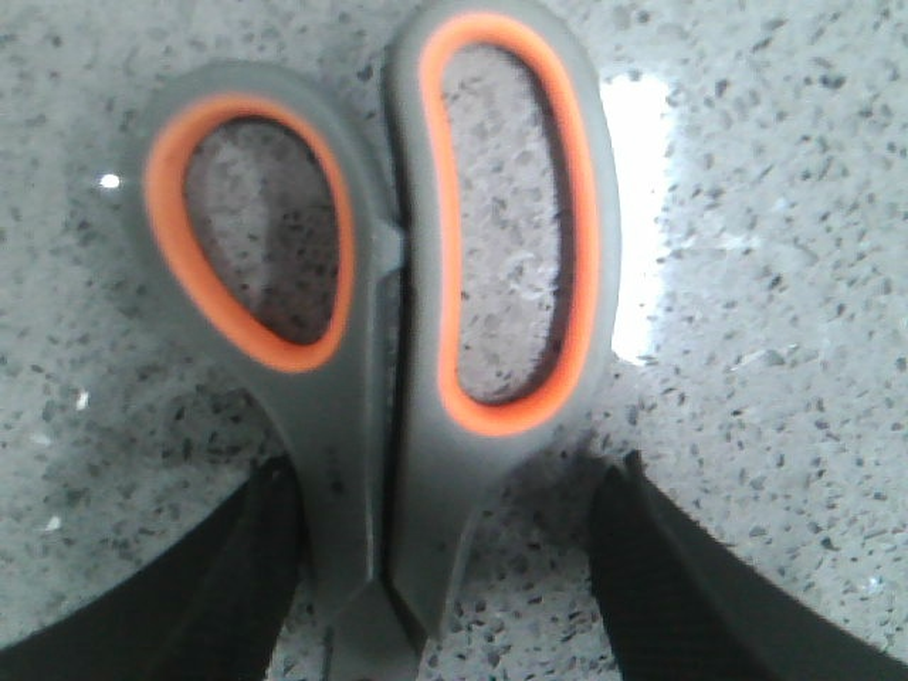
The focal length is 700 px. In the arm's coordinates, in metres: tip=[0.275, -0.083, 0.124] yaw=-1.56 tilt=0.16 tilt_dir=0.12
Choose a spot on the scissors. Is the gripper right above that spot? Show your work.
Scissors: pixel (395, 474)
Going straight down, the gripper lands at: (452, 511)
Offset right in the picture ≈ -0.010 m
Offset up in the picture ≈ 0.006 m
Picture right, in the arm's axes = (cos(yaw), sin(yaw)) = (cos(-1.56), sin(-1.56)) = (0.011, -1.000)
Picture up, in the arm's axes = (-sin(yaw), cos(yaw)) = (1.000, 0.011)
Move = offset right * picture right + offset up * picture up = -0.010 * (0.011, -1.000) + 0.006 * (1.000, 0.011) = (0.006, 0.010) m
New position = tip + move = (0.275, -0.083) + (0.006, 0.010) = (0.281, -0.073) m
Length of the move = sqrt(0.006^2 + 0.010^2) = 0.012 m
Lined up (within 0.02 m)? 0.012 < 0.02, so yes
